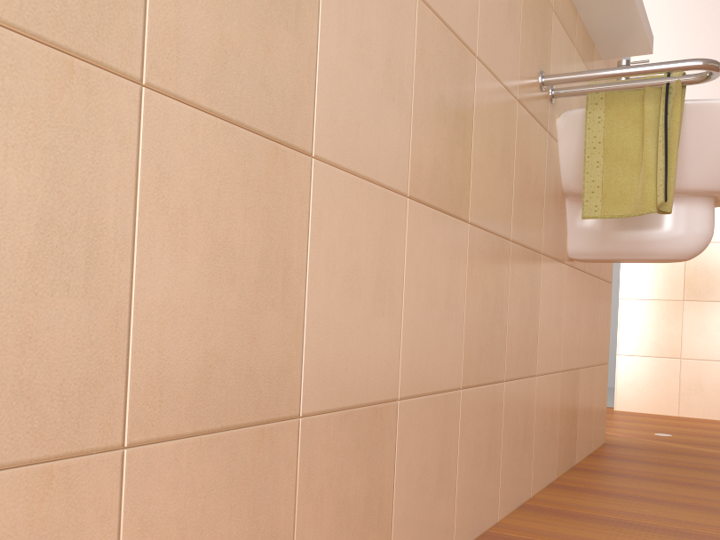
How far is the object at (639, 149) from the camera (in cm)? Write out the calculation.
Edge pixels: (633, 90), (633, 216)
Actual size ≈ 26.6 cm
Size in the image = 216 − 90 = 126 px
Focal length ≈ 790 px
Depth = focal length × actual size ÷ size in the image = 790 × 26.6 ÷ 126 = 166.8 cm
